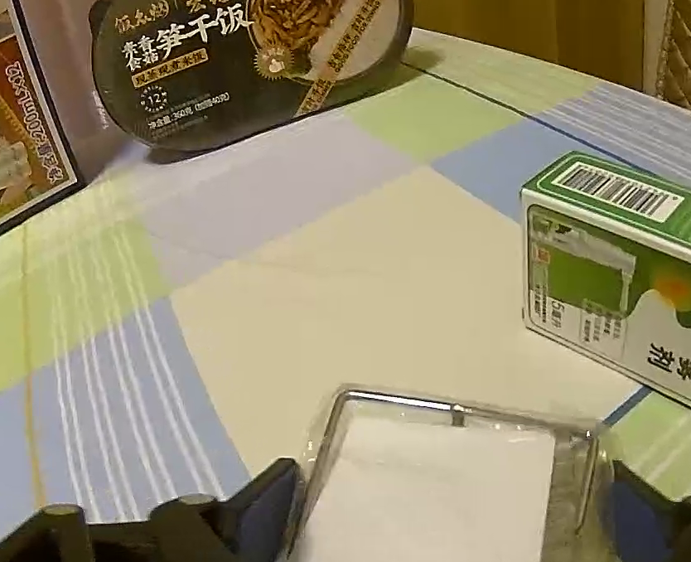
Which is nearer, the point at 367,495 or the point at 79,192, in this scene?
the point at 367,495

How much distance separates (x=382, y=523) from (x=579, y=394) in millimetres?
88

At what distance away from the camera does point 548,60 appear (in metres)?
0.726

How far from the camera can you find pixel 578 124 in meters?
0.322

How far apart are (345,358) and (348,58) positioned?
24.7 cm

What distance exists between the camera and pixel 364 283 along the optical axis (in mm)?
249

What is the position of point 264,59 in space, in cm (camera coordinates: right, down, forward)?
(-5.5, -14.1, 37.9)

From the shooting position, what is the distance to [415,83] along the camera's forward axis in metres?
0.414

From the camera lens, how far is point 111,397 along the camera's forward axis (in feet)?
0.749

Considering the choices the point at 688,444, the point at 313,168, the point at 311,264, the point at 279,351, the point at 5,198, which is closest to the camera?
the point at 688,444

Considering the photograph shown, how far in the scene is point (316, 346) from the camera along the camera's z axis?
0.740 feet

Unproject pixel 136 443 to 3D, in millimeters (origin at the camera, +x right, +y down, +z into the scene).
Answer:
(-76, 56, 207)

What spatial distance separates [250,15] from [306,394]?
0.872ft

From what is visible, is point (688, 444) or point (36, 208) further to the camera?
point (36, 208)

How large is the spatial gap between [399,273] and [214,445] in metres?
0.101

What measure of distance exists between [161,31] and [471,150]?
20.8 centimetres

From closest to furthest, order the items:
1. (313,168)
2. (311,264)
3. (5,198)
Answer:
1. (311,264)
2. (313,168)
3. (5,198)

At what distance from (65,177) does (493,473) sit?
0.362 metres

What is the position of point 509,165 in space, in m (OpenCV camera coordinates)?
(0.081, -0.059, 0.300)

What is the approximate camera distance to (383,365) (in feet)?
0.691

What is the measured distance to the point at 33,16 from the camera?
1066 millimetres

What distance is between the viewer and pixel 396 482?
0.435 ft
